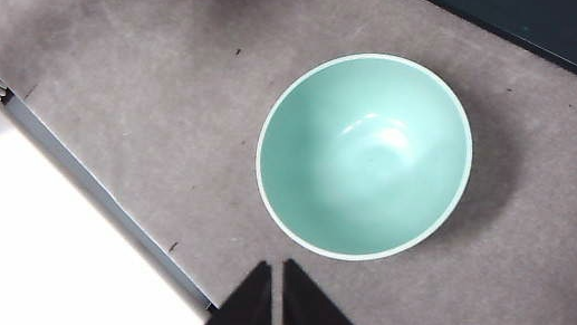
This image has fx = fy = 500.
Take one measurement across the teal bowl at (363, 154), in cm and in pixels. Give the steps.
True size ≈ 12.3 cm
Opposite edges: (257, 156), (471, 156)
Size in the image = 471 - 257 = 214 px
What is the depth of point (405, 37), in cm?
35.0
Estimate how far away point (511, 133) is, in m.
0.306
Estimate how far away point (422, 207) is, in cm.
29.6
